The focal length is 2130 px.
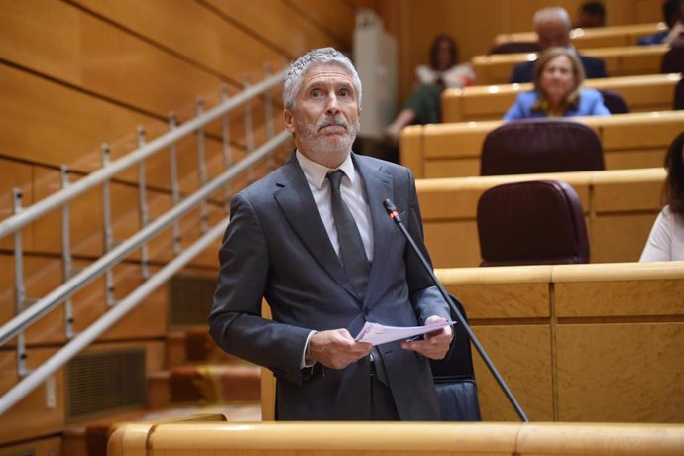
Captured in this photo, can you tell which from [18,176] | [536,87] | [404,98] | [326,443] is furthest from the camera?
[404,98]

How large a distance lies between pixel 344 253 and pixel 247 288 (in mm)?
131

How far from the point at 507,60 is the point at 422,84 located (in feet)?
3.04

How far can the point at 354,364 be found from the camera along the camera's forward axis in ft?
8.34

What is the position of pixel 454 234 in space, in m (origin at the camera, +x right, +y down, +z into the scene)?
(0.26, 0.01, 4.84)

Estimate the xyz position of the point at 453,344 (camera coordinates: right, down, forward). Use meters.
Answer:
(0.14, 0.14, 2.60)

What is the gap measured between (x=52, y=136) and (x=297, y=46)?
3832 mm

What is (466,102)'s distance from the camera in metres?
7.26

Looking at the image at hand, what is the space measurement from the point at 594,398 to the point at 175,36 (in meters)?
3.39

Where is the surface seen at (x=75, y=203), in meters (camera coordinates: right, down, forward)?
(-0.65, -0.06, 5.17)

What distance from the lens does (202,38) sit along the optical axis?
683 cm

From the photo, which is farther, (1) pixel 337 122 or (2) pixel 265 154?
(2) pixel 265 154

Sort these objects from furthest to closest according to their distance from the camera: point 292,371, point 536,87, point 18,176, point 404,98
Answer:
point 404,98, point 536,87, point 18,176, point 292,371

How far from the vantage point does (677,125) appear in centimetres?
553

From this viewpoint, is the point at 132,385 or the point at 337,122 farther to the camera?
the point at 132,385

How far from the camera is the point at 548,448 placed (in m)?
1.86

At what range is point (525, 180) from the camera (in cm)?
434

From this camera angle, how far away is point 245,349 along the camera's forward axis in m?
2.51

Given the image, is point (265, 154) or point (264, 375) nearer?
point (264, 375)

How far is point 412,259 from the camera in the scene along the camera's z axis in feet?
8.88

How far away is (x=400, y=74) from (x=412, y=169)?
16.9 ft

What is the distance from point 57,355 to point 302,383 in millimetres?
2000

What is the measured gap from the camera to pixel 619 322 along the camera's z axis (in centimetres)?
329
